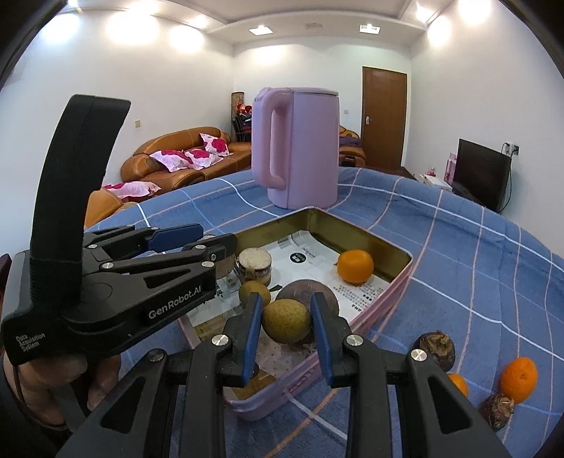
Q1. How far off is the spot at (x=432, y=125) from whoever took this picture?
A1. ~86.0 in.

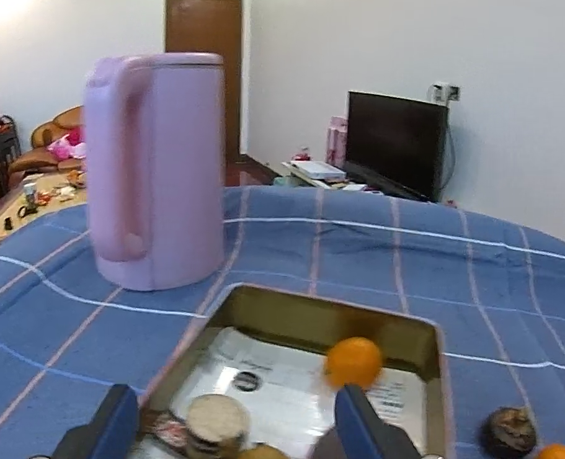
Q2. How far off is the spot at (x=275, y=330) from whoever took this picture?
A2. ~10.6 in.

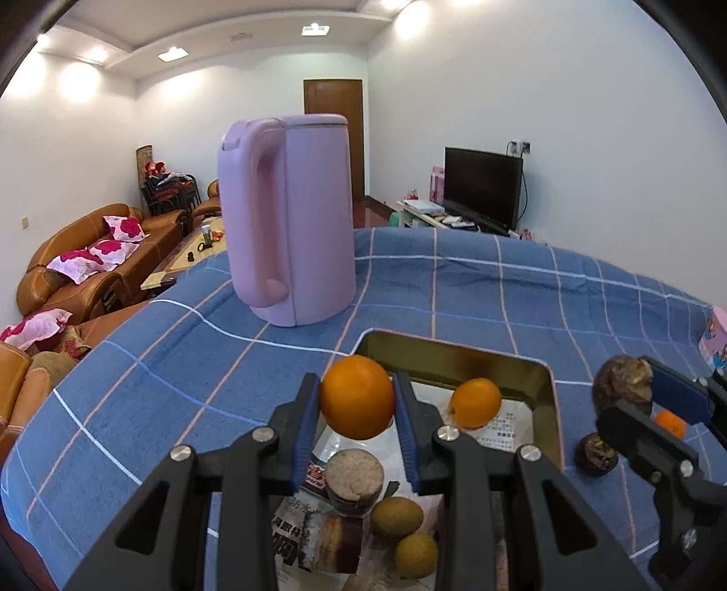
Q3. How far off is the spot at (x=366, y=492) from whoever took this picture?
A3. ~4.7 in.

